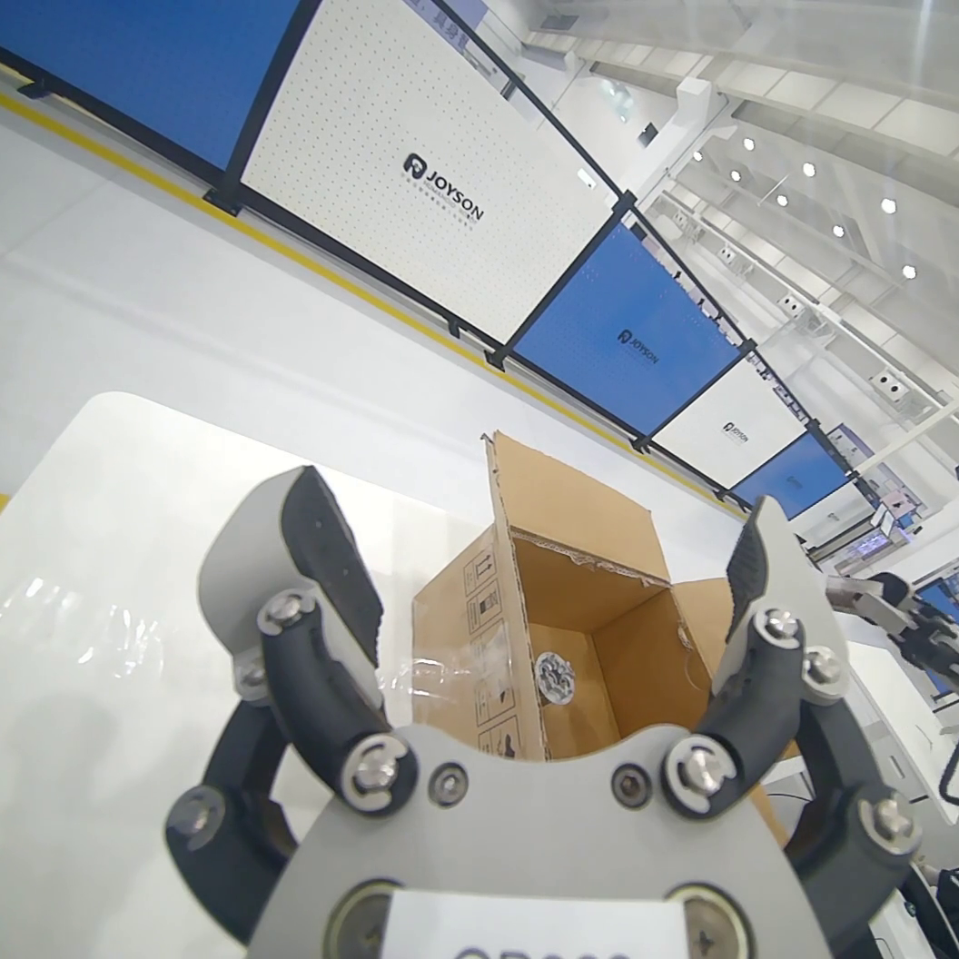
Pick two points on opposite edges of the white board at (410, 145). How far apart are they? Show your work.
Real size ~ 144.5 cm
Edges: (289, 71), (580, 249)
Apparent size = sqrt((580 - 289)**2 + (249 - 71)**2) = 341 px
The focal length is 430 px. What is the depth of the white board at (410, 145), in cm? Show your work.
Depth = focal length * real size / apparent size = 430 * 144.5 / 341 = 182.2 cm
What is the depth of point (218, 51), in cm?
144.7
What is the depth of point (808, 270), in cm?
630.2
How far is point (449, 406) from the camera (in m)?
2.020
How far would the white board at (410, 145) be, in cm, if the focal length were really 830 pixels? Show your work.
Depth = focal length * real size / apparent size = 830 * 144.5 / 341 = 351.7 cm
